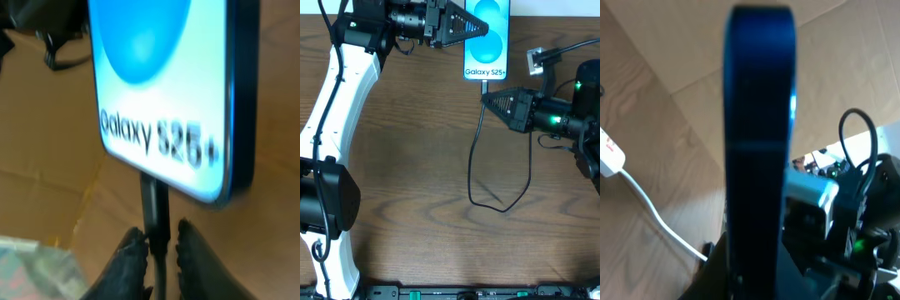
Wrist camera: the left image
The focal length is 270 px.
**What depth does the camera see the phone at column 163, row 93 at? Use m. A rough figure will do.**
0.06 meters

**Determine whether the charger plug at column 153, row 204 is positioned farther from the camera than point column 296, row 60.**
no

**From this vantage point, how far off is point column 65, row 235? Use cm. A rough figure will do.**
92 centimeters

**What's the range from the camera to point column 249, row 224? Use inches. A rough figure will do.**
16 inches

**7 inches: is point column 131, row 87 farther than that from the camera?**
no

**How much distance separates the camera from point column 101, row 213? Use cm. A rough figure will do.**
82 centimeters

